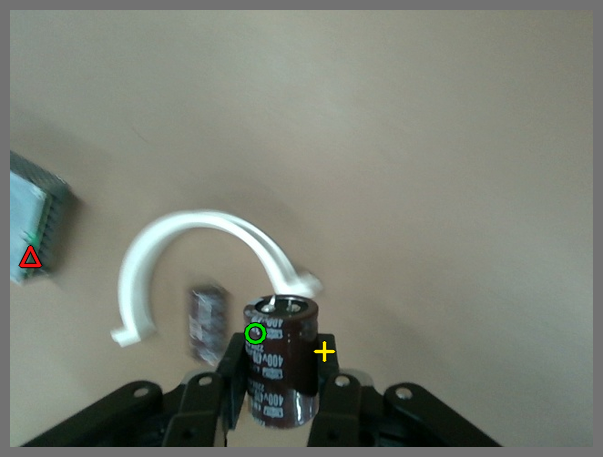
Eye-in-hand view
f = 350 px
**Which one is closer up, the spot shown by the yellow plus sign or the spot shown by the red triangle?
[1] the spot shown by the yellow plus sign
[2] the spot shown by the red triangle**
[1] the spot shown by the yellow plus sign

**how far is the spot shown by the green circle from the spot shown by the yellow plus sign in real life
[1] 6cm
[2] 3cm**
[2] 3cm

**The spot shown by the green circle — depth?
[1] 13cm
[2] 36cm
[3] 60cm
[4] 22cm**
[1] 13cm

